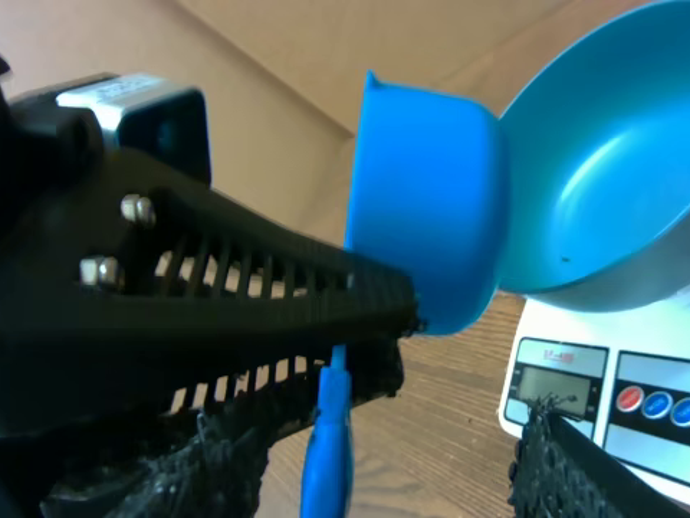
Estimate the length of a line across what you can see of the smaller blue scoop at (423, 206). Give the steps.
Physical size: about 4.2 cm
Edges: (350, 196), (508, 219)
Apparent size = sqrt((508 - 350)^2 + (219 - 196)^2) = 160 px
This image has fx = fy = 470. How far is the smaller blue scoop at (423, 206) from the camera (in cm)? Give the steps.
Depth = focal length * physical size / apparent size = 470 * 4.2 / 160 = 12.3 cm
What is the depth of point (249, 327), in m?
0.081
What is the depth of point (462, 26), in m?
0.626
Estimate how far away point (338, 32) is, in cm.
72.6
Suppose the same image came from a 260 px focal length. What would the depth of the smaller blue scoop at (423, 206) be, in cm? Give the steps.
Depth = focal length * physical size / apparent size = 260 * 4.2 / 160 = 6.8 cm
